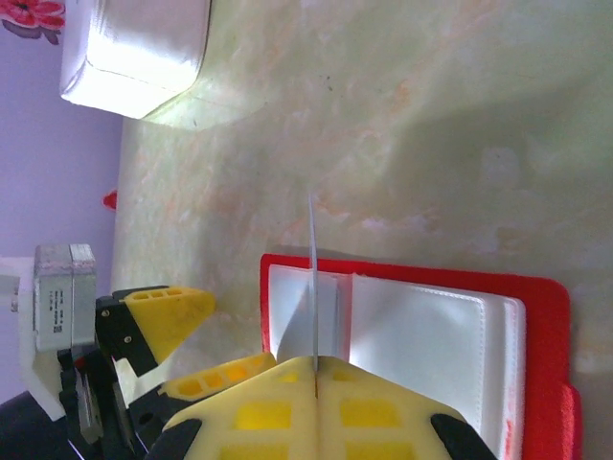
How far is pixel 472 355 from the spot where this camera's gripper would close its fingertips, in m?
0.061

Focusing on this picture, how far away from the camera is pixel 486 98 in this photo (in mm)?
134

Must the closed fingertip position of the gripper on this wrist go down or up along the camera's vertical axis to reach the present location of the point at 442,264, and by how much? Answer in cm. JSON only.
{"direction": "up", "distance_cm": 2.3}

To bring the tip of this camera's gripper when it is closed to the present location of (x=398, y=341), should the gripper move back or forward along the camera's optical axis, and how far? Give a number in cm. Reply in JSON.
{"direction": "forward", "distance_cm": 5.4}

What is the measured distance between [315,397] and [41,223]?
68.5 centimetres

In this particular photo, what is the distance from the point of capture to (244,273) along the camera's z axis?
258 millimetres

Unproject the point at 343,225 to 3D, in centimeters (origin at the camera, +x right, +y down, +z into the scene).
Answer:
(1.7, -0.2, 18.6)

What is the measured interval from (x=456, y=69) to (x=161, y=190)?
0.349m

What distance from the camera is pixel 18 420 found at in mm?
180

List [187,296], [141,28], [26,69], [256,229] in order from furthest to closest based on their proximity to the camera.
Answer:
[26,69] > [141,28] > [187,296] > [256,229]

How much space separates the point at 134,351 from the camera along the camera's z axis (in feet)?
0.864

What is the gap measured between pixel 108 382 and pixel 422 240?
18.3cm

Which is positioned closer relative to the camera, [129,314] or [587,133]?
[587,133]

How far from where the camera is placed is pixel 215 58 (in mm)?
324

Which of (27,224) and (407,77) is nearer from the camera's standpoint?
(407,77)

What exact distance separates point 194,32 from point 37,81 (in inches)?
16.83

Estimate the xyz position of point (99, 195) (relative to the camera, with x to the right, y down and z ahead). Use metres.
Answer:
(-0.367, -0.061, 0.648)

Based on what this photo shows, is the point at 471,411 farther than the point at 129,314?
No

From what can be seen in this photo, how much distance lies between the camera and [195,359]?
312mm

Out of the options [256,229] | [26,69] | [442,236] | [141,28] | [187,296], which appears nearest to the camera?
[442,236]

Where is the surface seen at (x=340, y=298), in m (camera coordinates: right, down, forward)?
(0.015, 0.031, 0.173)

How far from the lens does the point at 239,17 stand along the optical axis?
0.293 meters

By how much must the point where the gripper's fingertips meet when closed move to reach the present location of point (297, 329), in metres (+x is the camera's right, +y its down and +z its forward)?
(-0.008, 0.015, 0.101)

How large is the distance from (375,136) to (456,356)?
3.96 inches

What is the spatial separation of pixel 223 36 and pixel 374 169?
8.73 inches

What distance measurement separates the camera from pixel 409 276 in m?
0.151

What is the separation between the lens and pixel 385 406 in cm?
6.9
